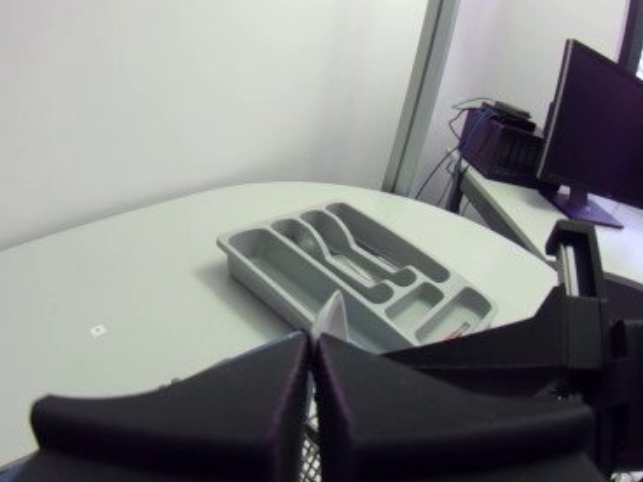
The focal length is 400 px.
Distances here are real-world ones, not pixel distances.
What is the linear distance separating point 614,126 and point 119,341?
1.426m

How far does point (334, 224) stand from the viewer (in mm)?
686

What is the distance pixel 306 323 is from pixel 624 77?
4.147ft

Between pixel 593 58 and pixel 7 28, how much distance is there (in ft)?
4.574

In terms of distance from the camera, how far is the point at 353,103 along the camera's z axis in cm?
108.0

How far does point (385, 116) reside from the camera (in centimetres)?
123.7

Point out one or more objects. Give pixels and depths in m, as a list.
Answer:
- grey drawer organizer (353, 268): 0.654 m

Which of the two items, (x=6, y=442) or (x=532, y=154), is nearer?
(x=6, y=442)

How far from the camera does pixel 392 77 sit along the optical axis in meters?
1.166

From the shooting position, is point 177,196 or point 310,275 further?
point 177,196

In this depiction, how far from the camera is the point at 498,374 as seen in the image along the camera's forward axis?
11.7 centimetres

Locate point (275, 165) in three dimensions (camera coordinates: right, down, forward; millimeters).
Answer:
(-114, -188, 963)

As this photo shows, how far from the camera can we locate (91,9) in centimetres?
46.4

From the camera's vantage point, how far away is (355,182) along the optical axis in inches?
50.38

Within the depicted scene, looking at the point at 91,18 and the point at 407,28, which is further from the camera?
the point at 407,28

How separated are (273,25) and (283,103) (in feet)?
0.639

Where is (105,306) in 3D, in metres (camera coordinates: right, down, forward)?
(-0.290, 0.089, 0.473)

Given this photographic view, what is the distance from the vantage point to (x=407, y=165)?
38.22 inches
